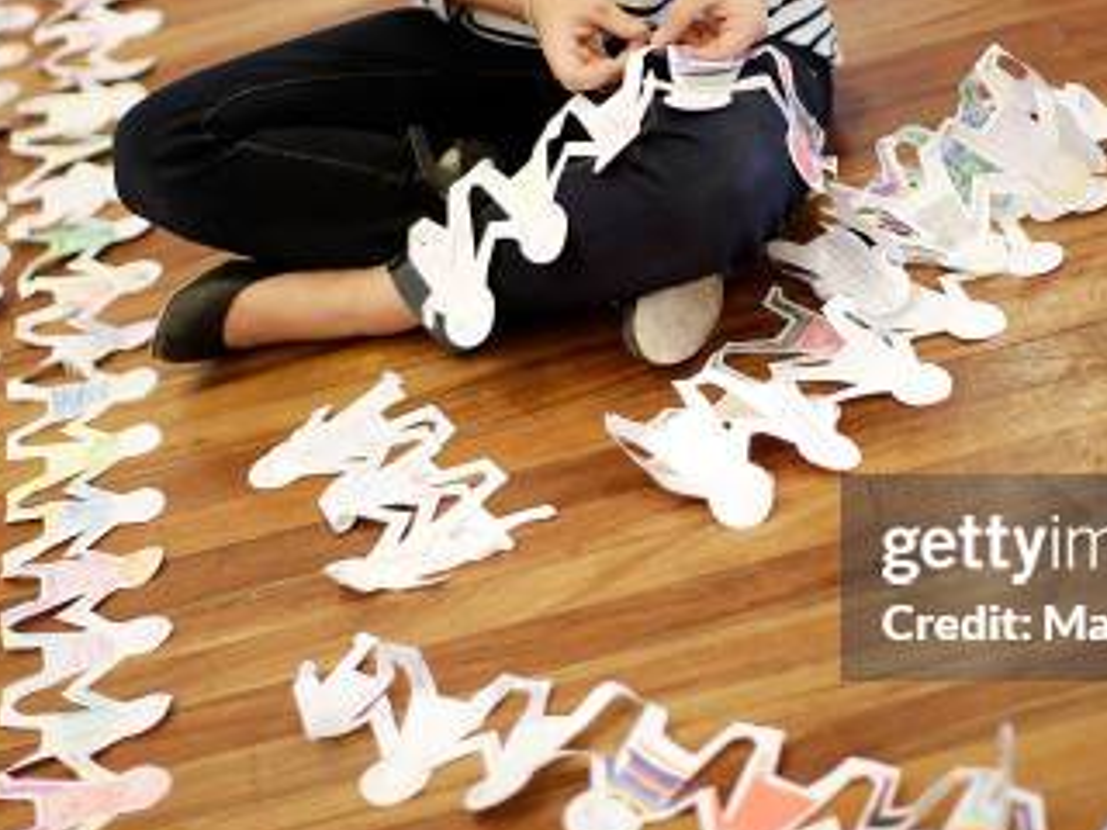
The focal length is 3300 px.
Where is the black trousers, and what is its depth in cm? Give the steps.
Location: (447, 88)
Endpoints: (115, 136), (800, 191)
Size in pixels = sqrt((800 - 115)^2 + (191 - 136)^2) = 687 px
Actual size ≈ 62.9 cm
Distance from the camera = focal length * actual size / size in pixels = 3300 * 62.9 / 687 = 302.1 cm
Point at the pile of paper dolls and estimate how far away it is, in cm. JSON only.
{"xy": [738, 797], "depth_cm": 253.0}
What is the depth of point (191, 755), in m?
2.701
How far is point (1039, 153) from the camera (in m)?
2.981
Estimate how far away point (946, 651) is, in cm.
261.4
